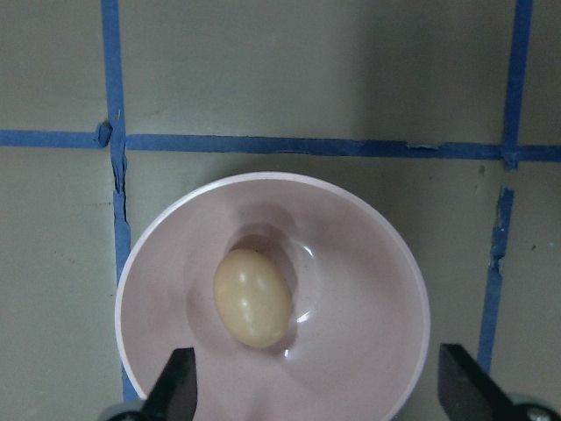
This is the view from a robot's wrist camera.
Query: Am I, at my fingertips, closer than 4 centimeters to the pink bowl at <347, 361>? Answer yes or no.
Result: no
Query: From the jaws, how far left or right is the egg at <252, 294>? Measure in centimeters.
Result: It's 2.9 centimeters to the left.
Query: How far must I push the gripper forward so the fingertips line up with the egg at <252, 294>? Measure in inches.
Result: About 2.5 inches, forward only.
